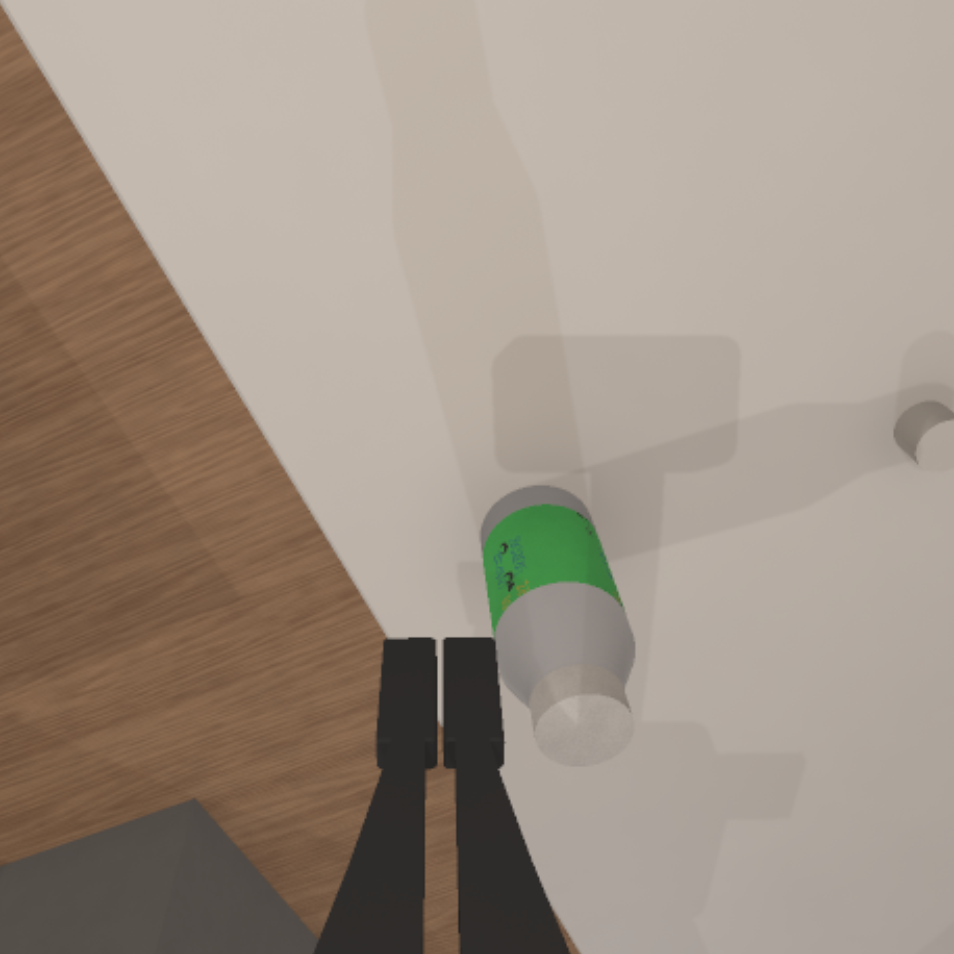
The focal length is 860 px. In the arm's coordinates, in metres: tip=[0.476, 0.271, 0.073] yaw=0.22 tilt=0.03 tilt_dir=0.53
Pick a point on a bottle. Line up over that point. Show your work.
Bottle: at (559, 623)
Where the gripper would land: (424, 368)
Gap right in the picture ≈ 0.039 m
Gap up in the picture ≈ -0.053 m
Picture right, in the arm's axes = (cos(yaw), sin(yaw)) = (cos(0.22), sin(0.22)) = (0.976, 0.218)
Picture up, in the arm's axes = (-sin(yaw), cos(yaw)) = (-0.218, 0.976)
Move = gap right × picture right + gap up × picture up = 0.039 × (0.976, 0.218) + (-0.053) × (-0.218, 0.976) = (0.050, -0.043) m
Target = tip + move = (0.476, 0.271) + (0.050, -0.043) = (0.526, 0.228) m
Length of the move = √(0.050² + (-0.043)²) = 0.066 m
Lined up before the move (within 0.02 m)? 0.066 ≥ 0.02, so no
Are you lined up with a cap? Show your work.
Cap: at (934, 436)
Where the gripper would land: (424, 368)
Gap right in the picture ≈ 0.186 m
Gap up in the picture ≈ -0.023 m
Picture right, in the arm's axes = (cos(yaw), sin(yaw)) = (cos(0.22), sin(0.22)) = (0.976, 0.218)
Picture up, in the arm's axes = (-sin(yaw), cos(yaw)) = (-0.218, 0.976)
Move = gap right × picture right + gap up × picture up = 0.186 × (0.976, 0.218) + (-0.023) × (-0.218, 0.976) = (0.187, 0.018) m
Target = tip + move = (0.476, 0.271) + (0.187, 0.018) = (0.663, 0.289) m
Length of the move = √(0.187² + 0.018²) = 0.188 m
Lined up (within 0.02 m)? 0.188 ≥ 0.02, so no
